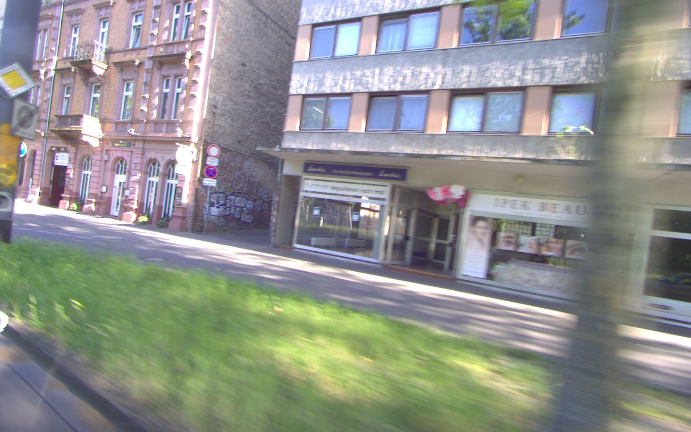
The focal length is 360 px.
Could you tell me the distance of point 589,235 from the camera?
5.28 ft

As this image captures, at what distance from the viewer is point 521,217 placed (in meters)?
10.9

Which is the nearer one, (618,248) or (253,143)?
(618,248)

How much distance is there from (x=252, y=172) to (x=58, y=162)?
13.4 m

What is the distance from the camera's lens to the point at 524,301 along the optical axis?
388 inches

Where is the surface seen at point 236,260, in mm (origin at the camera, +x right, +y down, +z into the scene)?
(-3332, 1307, 11081)

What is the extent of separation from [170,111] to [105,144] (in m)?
5.42

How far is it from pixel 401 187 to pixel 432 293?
465 cm

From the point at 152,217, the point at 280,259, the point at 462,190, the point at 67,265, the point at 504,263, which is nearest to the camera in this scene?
the point at 67,265

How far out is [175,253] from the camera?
10.7 metres

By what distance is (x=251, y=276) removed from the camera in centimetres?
879

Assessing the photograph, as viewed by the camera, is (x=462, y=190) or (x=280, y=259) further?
(x=280, y=259)

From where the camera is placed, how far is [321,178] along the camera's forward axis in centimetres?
1406

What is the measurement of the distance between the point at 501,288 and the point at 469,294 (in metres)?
1.75

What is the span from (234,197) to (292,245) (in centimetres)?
563

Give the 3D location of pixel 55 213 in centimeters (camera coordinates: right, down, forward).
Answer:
(-1582, -15, 1984)

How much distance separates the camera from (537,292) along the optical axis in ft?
34.5

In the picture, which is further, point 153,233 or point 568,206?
point 153,233

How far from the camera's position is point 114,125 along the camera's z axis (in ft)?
66.1

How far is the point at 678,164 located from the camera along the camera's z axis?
30.2 feet

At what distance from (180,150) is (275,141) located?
5.74m

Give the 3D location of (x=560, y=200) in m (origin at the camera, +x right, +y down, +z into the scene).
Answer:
(6.20, -0.43, 10.41)

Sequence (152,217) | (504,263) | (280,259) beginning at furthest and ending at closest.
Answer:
(152,217) > (504,263) > (280,259)
